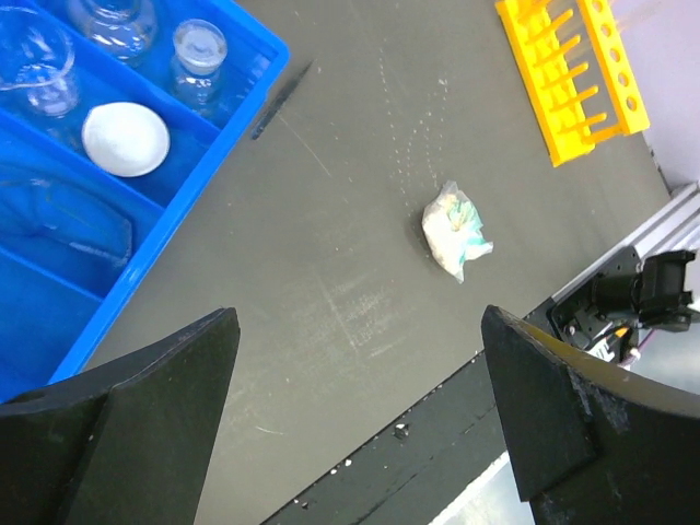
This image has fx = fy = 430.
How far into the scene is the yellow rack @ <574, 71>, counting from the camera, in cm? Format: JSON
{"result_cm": 53.9}
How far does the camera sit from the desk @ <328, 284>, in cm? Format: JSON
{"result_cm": 44.7}
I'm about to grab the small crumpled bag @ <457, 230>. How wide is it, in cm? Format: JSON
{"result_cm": 6.9}
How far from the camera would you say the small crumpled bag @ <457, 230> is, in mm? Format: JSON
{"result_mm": 473}
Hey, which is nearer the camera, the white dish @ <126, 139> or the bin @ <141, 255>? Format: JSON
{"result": "bin"}
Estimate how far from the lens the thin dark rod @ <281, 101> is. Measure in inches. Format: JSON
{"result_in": 17.6}
